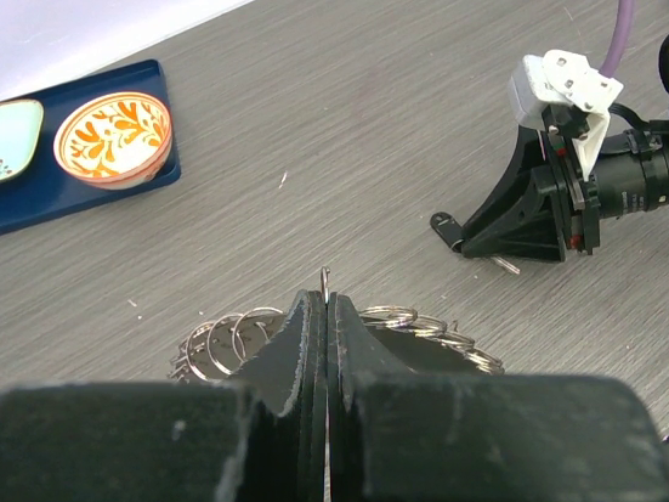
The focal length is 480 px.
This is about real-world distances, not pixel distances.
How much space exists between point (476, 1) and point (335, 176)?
0.347m

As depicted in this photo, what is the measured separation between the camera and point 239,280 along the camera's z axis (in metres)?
0.429

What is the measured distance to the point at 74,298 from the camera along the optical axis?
0.435m

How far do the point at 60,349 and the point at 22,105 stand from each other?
1.053ft

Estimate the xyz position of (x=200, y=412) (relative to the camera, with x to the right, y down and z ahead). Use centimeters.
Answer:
(-0.9, 1.1, 3.3)

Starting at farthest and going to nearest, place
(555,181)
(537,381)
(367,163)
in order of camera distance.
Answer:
1. (367,163)
2. (555,181)
3. (537,381)

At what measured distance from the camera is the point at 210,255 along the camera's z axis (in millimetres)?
446

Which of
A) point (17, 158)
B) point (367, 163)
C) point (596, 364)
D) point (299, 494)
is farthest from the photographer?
point (17, 158)

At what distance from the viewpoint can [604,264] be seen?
40.2cm

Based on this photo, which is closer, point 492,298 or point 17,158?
point 492,298

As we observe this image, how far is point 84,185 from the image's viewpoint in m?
0.505

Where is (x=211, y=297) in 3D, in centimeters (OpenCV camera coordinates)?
(-10.8, 4.1, 42.2)

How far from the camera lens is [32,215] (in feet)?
1.573

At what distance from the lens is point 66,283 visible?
1.461 feet

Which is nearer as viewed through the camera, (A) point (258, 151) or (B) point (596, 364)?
(B) point (596, 364)

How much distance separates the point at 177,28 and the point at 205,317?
0.452 metres

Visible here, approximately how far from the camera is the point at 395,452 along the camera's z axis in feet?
0.104

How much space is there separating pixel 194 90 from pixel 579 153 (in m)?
0.453

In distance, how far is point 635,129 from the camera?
312 millimetres

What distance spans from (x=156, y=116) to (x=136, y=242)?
0.134m

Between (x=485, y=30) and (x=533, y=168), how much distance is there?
0.353 m

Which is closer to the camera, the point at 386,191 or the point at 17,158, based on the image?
the point at 386,191

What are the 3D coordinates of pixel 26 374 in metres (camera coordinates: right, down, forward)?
(-0.259, 0.104, 0.400)
